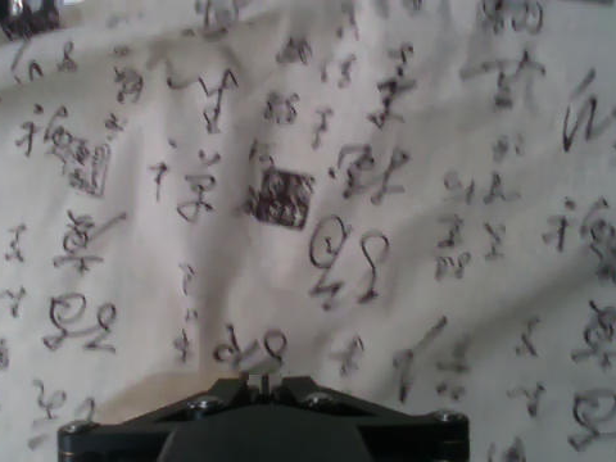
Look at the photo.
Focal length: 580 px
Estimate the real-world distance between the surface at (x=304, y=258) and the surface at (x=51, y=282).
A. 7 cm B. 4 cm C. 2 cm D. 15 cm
D.
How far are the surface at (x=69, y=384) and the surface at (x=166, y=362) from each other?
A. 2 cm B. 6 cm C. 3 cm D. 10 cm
B.
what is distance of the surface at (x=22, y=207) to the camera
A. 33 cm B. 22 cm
A.
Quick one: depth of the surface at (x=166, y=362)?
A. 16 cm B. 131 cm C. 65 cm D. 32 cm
D.
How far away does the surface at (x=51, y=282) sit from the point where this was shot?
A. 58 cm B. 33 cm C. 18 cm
B.
